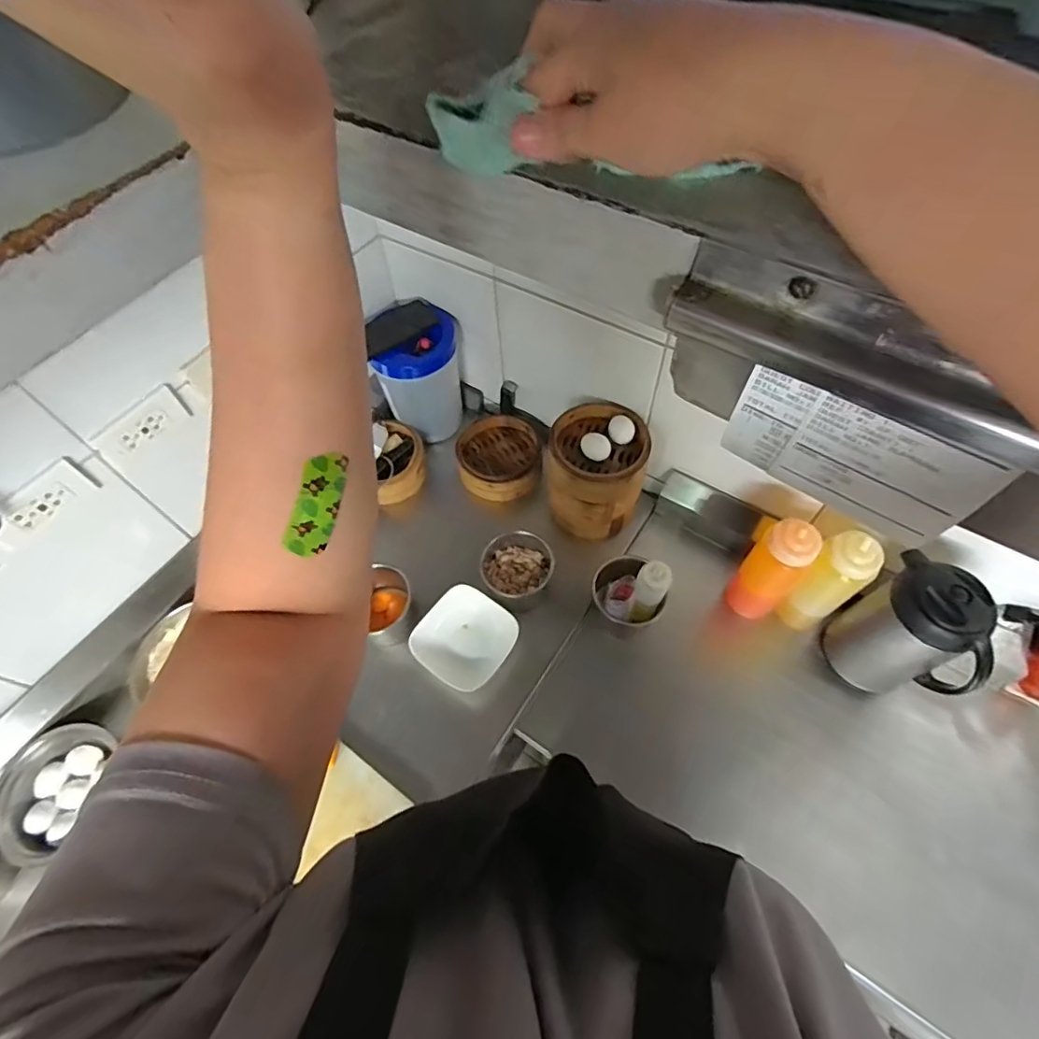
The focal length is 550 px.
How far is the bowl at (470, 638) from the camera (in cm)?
93.2
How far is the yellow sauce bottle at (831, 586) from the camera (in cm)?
85.0
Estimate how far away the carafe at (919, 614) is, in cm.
78.5
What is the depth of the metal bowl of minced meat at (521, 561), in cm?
97.8
